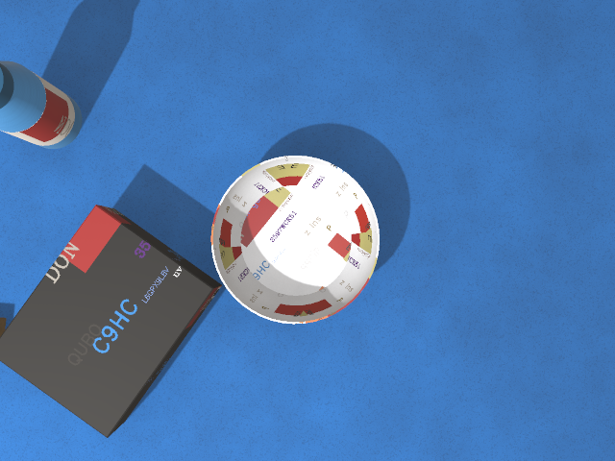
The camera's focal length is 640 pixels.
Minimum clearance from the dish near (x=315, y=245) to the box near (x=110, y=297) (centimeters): 0.6 cm
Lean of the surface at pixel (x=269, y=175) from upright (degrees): 27°
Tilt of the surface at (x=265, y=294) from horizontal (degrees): 56°
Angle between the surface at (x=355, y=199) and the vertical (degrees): 25°
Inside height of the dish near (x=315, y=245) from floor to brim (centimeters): 3.3 cm
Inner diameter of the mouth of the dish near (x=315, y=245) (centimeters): 11.0 cm
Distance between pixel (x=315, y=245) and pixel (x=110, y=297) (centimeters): 14.5 cm
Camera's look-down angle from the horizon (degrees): 88°
